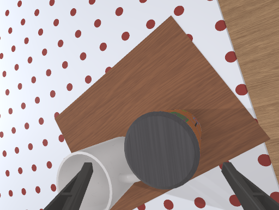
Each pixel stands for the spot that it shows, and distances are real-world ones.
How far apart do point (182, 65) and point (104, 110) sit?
15.5 cm

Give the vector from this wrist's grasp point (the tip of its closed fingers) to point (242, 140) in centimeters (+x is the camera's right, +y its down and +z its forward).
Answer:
(12.5, 0.3, 10.2)

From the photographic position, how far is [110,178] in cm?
17.4

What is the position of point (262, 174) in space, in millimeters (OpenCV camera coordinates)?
(158, 89, 211)

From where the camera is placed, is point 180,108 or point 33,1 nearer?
point 180,108

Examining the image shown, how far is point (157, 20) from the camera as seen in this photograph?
26.5cm

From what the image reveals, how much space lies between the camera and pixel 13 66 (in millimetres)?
393

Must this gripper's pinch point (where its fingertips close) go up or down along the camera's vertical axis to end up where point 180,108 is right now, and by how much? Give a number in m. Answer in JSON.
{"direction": "up", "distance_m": 0.039}

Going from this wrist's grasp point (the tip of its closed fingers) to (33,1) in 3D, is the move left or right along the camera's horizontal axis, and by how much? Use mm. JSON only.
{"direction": "left", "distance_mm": 252}

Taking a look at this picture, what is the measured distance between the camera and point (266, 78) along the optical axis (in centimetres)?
74.0

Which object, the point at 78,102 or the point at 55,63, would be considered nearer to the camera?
the point at 78,102

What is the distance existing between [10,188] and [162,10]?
1.657 ft

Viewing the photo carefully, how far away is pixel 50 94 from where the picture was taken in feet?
1.140

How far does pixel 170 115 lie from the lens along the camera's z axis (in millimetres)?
135

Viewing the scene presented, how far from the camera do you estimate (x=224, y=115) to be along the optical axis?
0.228 metres

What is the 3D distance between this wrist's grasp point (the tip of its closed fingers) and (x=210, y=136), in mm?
146

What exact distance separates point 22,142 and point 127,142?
1.150 feet

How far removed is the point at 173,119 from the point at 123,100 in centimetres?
16.3

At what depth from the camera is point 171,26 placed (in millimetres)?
256

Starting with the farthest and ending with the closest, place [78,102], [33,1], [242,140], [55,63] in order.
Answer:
1. [33,1]
2. [55,63]
3. [78,102]
4. [242,140]

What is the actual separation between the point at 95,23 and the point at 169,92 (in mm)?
194

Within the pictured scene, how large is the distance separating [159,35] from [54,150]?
302 millimetres

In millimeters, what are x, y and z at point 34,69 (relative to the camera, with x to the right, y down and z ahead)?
(-236, -80, 367)

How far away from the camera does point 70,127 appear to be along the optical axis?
0.326m

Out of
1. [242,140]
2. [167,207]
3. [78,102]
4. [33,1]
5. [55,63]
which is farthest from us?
[33,1]

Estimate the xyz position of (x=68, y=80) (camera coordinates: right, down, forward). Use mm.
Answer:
(-142, -49, 330)

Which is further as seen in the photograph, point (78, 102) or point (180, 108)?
point (78, 102)
